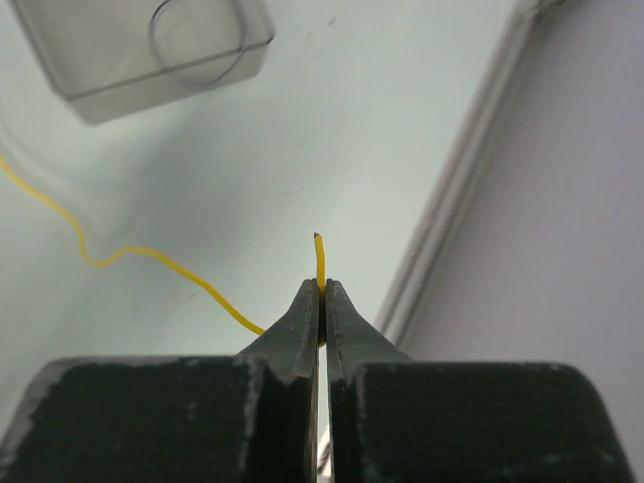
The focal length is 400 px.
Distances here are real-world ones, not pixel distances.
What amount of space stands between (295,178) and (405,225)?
0.122 meters

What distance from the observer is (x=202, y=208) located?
34.0 cm

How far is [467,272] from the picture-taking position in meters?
0.417

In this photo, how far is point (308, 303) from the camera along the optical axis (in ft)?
0.377

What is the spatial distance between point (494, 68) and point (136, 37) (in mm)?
375

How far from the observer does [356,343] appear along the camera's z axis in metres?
0.086

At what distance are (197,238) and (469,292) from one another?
0.878 feet

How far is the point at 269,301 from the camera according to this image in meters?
0.355

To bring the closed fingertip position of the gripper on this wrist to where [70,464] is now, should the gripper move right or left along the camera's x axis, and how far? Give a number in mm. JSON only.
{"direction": "left", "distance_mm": 18}

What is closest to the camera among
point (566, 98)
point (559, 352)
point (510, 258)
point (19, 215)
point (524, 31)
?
point (559, 352)

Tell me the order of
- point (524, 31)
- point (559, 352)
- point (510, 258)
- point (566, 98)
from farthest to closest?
point (524, 31) → point (566, 98) → point (510, 258) → point (559, 352)

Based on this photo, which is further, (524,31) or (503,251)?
(524,31)

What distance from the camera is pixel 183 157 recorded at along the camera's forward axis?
1.102ft

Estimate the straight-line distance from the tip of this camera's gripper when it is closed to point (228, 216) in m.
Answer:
0.218

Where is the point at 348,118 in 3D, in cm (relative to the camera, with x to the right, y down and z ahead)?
(2.2, -12.3, 38.5)

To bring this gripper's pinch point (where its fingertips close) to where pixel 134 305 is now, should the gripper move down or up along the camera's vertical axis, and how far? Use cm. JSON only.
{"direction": "down", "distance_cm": 3.3}

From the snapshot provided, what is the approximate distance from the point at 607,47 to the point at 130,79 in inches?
18.12

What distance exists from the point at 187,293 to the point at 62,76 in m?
0.198

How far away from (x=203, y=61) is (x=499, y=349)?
0.353m

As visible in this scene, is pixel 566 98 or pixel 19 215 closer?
pixel 19 215

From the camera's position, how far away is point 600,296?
0.890 ft

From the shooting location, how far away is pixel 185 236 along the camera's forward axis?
0.335 m

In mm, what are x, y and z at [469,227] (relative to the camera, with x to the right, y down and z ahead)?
(162, -18, 445)

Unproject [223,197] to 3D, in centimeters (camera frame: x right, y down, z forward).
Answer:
(-9.0, -4.1, 34.5)

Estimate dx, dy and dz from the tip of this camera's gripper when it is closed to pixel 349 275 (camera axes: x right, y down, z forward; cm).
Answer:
(2.4, 1.3, 23.1)

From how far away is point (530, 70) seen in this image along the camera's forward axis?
0.488m

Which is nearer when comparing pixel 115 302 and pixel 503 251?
pixel 115 302
